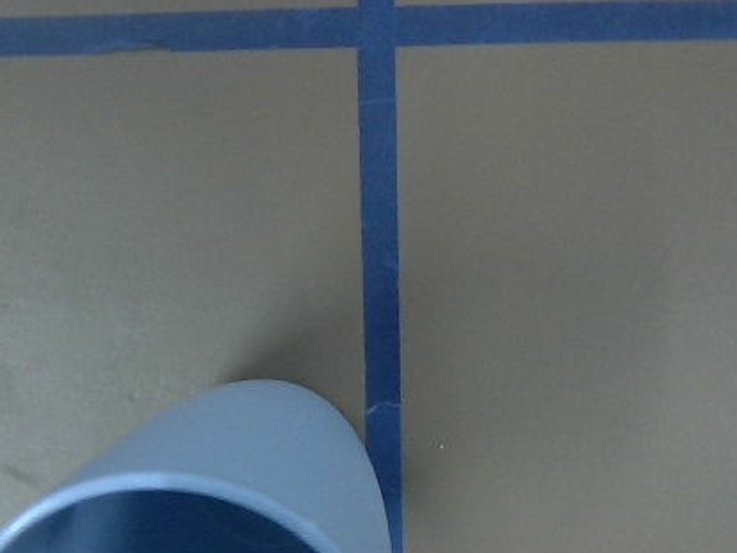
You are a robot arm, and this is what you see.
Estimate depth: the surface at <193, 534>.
21.9 centimetres

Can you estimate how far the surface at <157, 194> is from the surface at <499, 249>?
9.4 centimetres

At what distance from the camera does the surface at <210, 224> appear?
22.7 centimetres

